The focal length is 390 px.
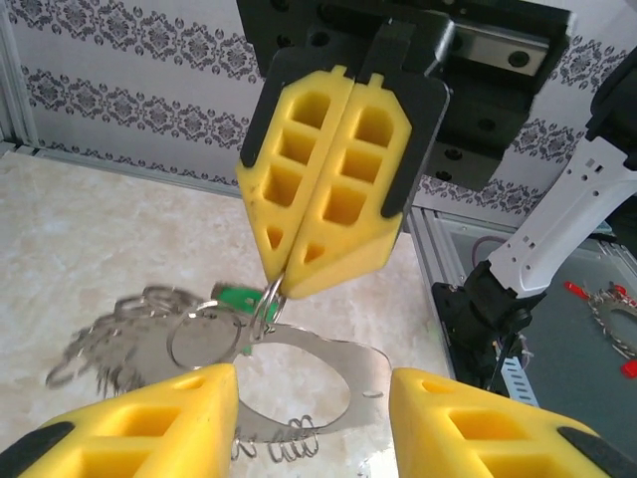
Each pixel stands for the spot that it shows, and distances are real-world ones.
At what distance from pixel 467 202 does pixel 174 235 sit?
1.913 ft

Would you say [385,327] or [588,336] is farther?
[588,336]

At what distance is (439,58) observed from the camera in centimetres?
10.7

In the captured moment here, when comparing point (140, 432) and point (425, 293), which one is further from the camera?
point (425, 293)

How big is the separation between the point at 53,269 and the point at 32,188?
17.1 cm

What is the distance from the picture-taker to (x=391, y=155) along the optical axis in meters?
0.11

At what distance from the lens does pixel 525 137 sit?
2.351 feet

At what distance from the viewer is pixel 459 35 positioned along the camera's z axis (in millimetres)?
117

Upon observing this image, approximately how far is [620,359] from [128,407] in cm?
82.0

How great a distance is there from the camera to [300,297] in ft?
0.38

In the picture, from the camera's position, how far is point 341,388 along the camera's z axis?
48.6 centimetres

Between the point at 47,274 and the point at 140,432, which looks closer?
the point at 140,432

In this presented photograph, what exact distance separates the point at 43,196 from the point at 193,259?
0.811ft

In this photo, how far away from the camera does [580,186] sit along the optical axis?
39.1 cm

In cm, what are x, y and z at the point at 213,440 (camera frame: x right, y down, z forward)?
(-1.9, 3.8, 7.4)

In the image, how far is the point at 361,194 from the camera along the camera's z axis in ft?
0.35

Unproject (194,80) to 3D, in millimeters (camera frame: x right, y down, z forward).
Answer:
(-193, -267, 642)
